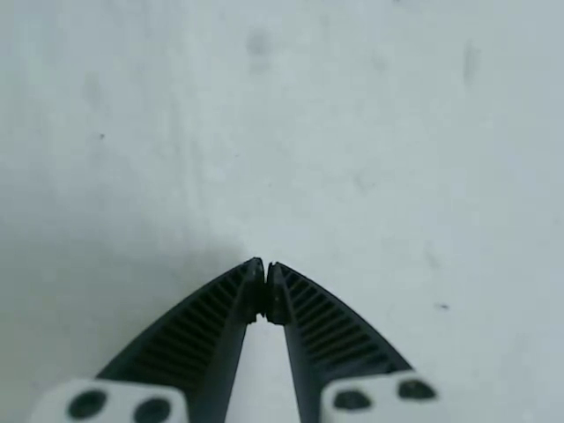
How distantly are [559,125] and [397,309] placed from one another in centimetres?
14.2

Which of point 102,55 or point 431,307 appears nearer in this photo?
point 102,55

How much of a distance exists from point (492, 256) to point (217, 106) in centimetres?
16.4

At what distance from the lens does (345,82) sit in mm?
179

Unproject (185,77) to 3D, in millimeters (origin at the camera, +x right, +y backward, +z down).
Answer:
(-35, -155, -49)

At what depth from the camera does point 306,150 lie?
0.584 ft

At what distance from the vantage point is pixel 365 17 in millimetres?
178

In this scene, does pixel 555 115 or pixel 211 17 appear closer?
pixel 211 17

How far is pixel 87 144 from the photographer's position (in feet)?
0.486

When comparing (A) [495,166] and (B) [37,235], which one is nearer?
(B) [37,235]

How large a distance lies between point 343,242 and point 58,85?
13.2 cm

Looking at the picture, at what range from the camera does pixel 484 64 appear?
20.5 cm

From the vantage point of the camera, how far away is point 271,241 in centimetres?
17.6

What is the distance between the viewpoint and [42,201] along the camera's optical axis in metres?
0.145

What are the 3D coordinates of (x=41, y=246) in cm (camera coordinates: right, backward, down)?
(-8.5, -14.6, 1.5)

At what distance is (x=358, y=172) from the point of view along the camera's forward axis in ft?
0.615

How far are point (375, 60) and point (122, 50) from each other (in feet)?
0.354

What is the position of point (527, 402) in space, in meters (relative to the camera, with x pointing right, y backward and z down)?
(0.150, -0.238, 0.118)

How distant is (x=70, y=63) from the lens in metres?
0.142

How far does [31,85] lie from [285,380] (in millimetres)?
156

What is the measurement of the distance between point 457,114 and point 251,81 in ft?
0.352
